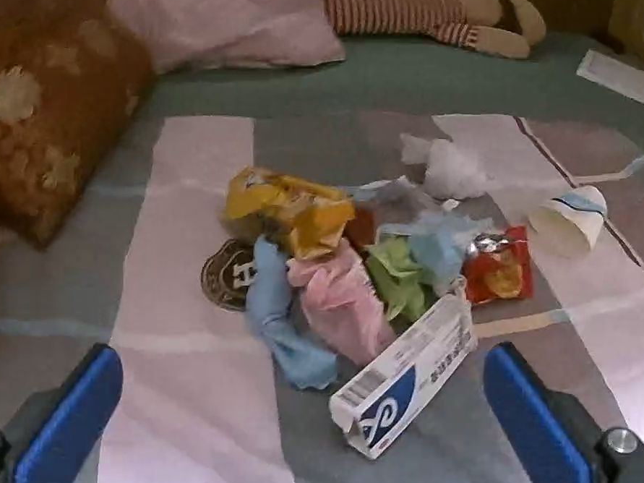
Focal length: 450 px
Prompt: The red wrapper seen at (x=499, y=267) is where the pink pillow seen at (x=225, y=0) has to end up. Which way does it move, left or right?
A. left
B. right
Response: B

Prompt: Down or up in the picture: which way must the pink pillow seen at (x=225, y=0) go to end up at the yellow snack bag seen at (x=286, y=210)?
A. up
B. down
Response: B

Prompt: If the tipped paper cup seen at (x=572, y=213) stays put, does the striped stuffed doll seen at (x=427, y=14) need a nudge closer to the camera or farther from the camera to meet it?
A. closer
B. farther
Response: A

